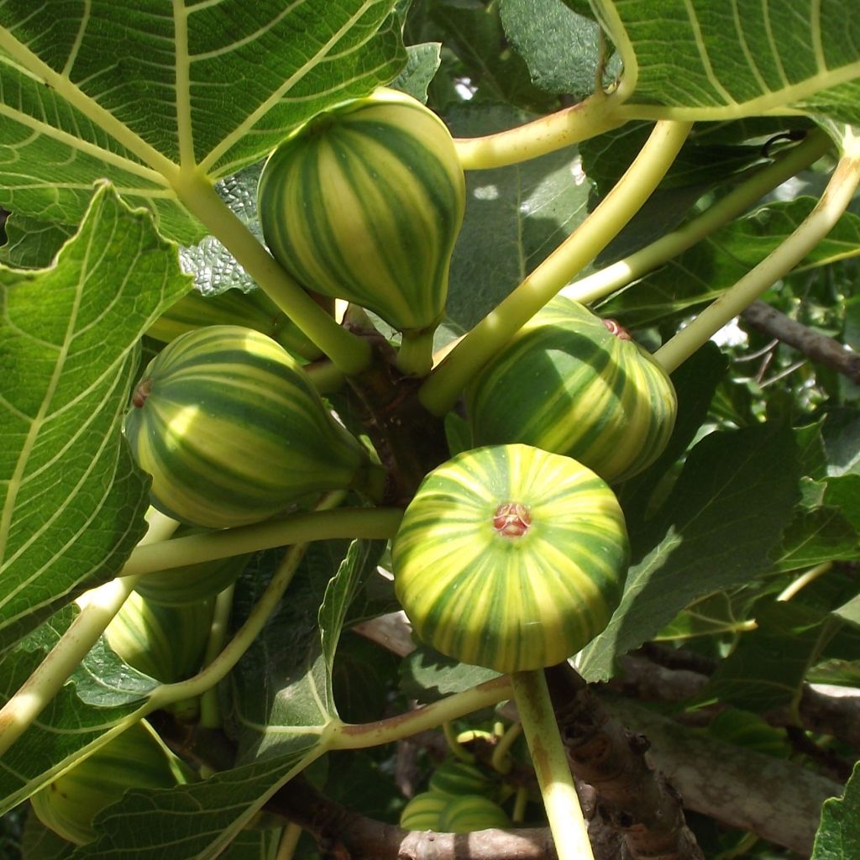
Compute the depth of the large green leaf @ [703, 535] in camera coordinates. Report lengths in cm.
40.0
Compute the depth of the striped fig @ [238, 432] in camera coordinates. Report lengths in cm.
33.4
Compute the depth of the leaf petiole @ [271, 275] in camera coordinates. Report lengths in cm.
33.7
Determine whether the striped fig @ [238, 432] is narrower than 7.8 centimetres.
Yes.
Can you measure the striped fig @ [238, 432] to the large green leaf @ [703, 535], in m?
0.125
